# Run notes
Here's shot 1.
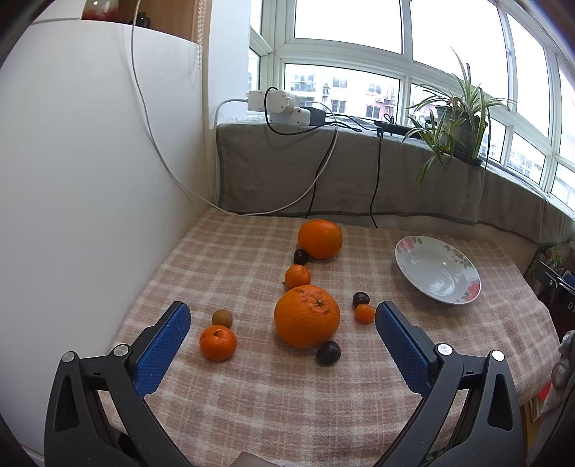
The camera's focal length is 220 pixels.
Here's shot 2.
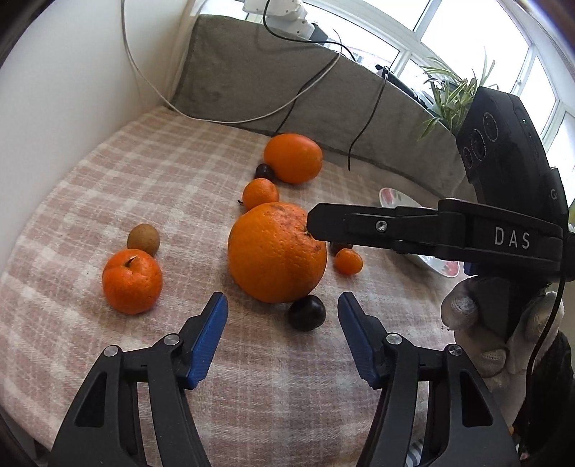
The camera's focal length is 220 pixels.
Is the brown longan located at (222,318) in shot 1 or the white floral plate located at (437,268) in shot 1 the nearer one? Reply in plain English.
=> Between the white floral plate located at (437,268) in shot 1 and the brown longan located at (222,318) in shot 1, the nearer to the camera turns out to be the brown longan.
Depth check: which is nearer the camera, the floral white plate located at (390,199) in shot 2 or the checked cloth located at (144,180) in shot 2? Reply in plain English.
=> Looking at the floral white plate located at (390,199) in shot 2 and the checked cloth located at (144,180) in shot 2, what sits nearer the lens is the checked cloth.
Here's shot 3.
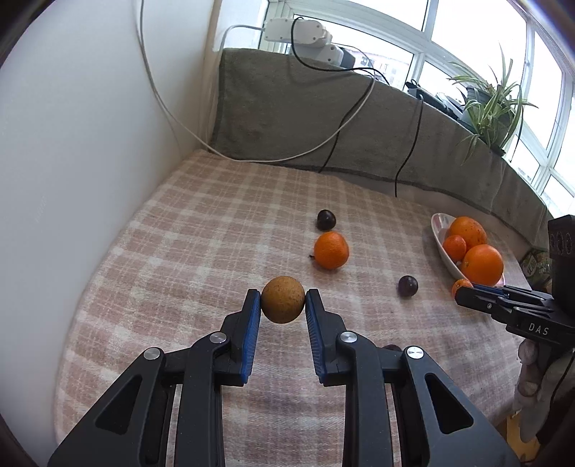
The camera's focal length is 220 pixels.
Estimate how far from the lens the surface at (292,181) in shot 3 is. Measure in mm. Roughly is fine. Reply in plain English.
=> The depth of the surface at (292,181) in shot 3 is 340 mm.
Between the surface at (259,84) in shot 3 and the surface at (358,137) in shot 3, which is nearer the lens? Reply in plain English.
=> Looking at the surface at (358,137) in shot 3 and the surface at (259,84) in shot 3, what sits nearer the lens is the surface at (259,84) in shot 3.
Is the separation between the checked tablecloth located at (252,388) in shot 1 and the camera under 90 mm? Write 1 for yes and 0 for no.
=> 0
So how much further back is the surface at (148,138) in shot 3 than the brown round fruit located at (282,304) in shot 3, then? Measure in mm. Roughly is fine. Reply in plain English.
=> The distance from the camera to the surface at (148,138) in shot 3 minus the distance to the brown round fruit located at (282,304) in shot 3 comes out to 99 mm.
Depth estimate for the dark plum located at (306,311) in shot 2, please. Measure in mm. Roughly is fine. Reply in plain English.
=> The dark plum located at (306,311) in shot 2 lies at roughly 144 mm from the camera.
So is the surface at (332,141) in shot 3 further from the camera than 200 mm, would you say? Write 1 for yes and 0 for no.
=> 1
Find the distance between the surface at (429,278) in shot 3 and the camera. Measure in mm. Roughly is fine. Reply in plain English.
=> The surface at (429,278) in shot 3 has a depth from the camera of 242 mm.
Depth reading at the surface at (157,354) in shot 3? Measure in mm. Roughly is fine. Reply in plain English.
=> The distance from the camera to the surface at (157,354) in shot 3 is 60 mm.
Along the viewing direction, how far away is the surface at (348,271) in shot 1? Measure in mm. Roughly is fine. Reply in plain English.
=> The depth of the surface at (348,271) in shot 1 is 348 mm.
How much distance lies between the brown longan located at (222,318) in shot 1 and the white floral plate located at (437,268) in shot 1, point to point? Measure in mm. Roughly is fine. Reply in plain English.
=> The estimated distance from the white floral plate located at (437,268) in shot 1 to the brown longan located at (222,318) in shot 1 is 378 mm.
